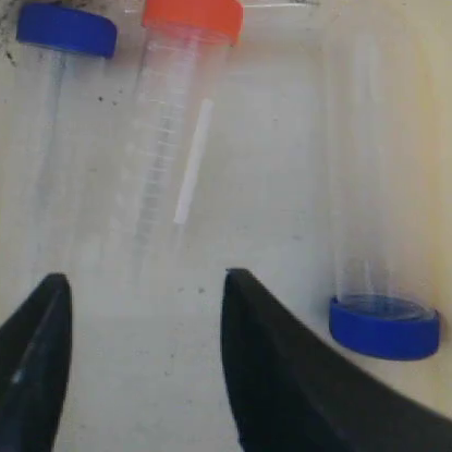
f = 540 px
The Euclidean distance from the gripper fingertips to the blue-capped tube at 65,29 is 10.6 cm.
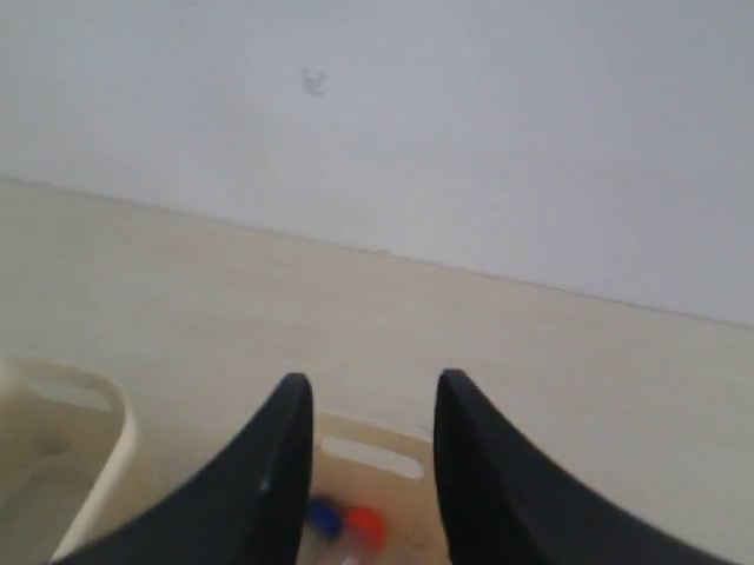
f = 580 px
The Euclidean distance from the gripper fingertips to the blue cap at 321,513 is 40.4 cm.
